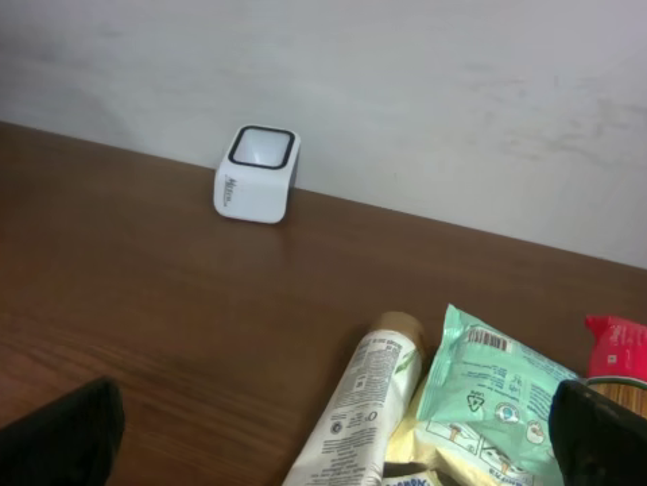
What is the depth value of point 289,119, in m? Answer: 0.627 meters.
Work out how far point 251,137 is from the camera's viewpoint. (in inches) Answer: 23.1 inches.
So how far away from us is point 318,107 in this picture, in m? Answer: 0.606 meters.
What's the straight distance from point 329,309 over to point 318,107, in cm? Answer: 31.6 centimeters.
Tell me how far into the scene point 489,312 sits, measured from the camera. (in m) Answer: 0.440 meters.
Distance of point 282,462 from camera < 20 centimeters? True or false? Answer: False.
